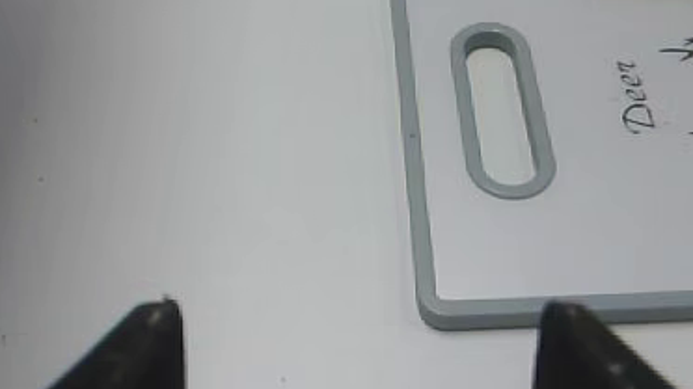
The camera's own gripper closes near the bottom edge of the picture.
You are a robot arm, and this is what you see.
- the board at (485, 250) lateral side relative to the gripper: right
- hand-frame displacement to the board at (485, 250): right 5.8 cm / down 11.4 cm / forward 24.8 cm
